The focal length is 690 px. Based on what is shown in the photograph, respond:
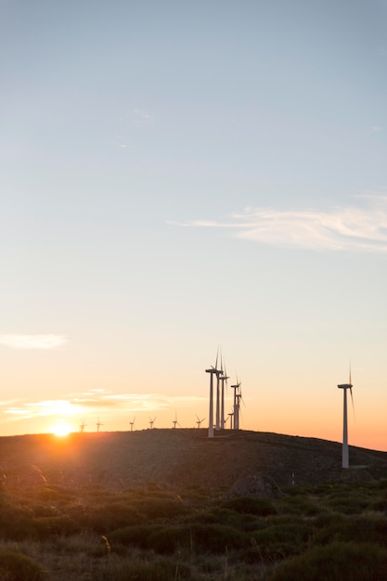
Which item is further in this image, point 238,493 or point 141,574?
point 238,493

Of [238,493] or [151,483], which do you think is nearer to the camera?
[238,493]

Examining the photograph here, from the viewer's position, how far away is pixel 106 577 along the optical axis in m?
21.2

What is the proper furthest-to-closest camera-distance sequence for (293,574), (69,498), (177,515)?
1. (69,498)
2. (177,515)
3. (293,574)

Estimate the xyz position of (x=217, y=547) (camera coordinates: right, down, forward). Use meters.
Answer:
(0.95, 10.08, 27.28)

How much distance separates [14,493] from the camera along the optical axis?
48.3 metres

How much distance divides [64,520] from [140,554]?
789 cm

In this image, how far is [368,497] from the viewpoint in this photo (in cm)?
5162

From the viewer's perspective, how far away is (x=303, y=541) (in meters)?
27.6

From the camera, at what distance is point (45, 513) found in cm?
3566

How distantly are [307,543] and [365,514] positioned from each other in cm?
817

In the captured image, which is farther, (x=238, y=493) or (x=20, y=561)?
(x=238, y=493)

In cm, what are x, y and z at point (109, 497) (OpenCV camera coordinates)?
(-567, 1409, 4716)

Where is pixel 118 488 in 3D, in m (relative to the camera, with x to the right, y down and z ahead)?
(-7.58, 19.97, 70.00)

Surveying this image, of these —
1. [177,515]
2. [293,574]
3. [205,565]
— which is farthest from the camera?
[177,515]

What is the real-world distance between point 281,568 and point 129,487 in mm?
54625

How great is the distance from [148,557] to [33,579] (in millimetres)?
5660

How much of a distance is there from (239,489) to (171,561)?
27.6 metres

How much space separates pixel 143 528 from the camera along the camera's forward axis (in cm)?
2970

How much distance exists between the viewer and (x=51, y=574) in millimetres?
22094

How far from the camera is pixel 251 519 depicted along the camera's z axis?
1348 inches

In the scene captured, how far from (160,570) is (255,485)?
30430 millimetres

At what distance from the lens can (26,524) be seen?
31.4 m
